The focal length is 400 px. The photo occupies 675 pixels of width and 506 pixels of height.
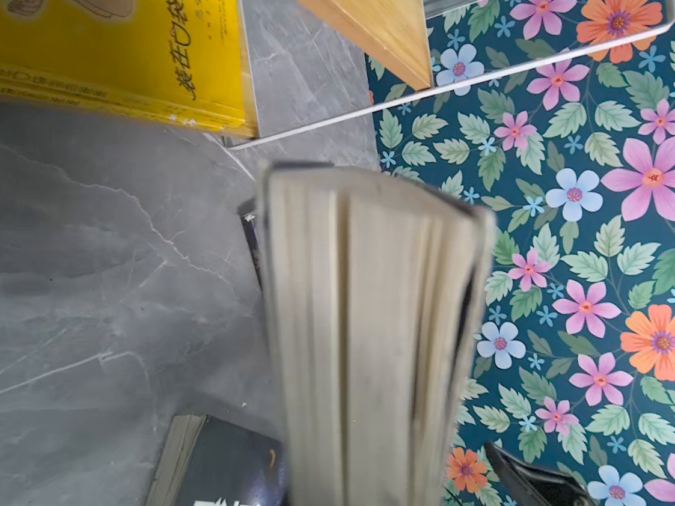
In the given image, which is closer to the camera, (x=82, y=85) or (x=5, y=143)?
(x=82, y=85)

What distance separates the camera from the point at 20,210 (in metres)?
0.246

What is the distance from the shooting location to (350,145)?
660 millimetres

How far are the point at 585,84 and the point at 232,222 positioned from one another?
63.3 centimetres

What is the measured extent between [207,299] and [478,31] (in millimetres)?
668

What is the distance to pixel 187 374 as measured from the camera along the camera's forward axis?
0.341 metres

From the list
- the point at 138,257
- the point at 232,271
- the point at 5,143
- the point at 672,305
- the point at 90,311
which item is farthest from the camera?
the point at 672,305

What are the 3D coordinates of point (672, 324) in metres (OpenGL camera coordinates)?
(0.560, -0.111, -0.644)

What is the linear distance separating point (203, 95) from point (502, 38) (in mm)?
626

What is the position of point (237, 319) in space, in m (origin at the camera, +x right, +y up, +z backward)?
(-0.094, -0.057, -0.395)

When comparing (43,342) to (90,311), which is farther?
(90,311)

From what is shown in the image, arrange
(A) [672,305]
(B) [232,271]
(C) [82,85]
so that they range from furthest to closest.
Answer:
1. (A) [672,305]
2. (B) [232,271]
3. (C) [82,85]

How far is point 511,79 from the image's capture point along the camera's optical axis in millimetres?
700

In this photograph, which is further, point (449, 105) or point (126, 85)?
point (449, 105)

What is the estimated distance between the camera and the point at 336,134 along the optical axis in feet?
2.027

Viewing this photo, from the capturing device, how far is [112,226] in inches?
11.59

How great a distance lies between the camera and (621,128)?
633 mm

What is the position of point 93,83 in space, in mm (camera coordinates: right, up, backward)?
(-134, 88, -225)

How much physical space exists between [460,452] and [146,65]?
868 mm

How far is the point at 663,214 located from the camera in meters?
0.626

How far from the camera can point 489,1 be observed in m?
0.697

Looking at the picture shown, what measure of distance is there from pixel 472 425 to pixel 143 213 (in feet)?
2.493

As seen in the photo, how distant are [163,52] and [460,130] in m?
0.615
